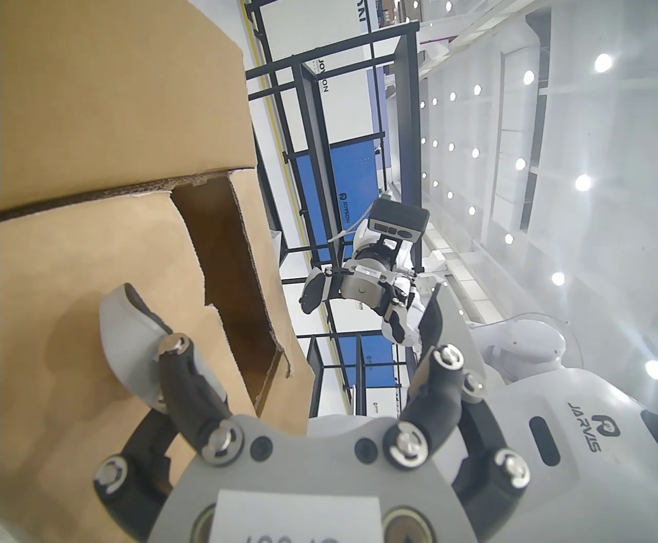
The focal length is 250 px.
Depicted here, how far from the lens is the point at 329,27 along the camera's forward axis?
86.53 inches

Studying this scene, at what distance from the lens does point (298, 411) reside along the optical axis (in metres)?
0.331

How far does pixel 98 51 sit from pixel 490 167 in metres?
6.343

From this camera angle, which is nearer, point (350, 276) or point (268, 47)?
point (350, 276)

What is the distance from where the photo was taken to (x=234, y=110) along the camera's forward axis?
0.229m

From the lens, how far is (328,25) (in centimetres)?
219.2

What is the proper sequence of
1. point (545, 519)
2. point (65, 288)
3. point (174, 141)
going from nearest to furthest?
point (65, 288)
point (174, 141)
point (545, 519)

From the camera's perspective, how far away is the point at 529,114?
397.2 cm

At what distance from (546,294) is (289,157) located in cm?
507.0

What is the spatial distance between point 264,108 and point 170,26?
2796mm

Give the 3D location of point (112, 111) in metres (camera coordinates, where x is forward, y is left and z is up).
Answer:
(0.109, 0.096, 0.078)

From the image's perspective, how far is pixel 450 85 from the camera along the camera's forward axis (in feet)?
16.484

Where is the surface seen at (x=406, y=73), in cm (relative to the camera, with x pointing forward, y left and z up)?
(71.6, -27.9, 61.5)

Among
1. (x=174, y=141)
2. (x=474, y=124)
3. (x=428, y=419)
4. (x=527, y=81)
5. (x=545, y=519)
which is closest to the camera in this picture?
(x=428, y=419)

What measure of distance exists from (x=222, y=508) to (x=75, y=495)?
0.317 feet

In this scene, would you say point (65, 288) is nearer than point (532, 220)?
Yes

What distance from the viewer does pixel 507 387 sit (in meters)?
0.427

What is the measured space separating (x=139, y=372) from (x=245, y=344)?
27.5 cm

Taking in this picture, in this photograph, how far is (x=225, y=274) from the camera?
1.176 feet

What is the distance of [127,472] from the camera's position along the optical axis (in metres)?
0.062

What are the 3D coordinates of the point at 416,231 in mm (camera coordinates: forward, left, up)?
(281, -117, 51)

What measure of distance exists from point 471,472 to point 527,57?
631.5cm

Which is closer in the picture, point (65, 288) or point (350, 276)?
point (65, 288)
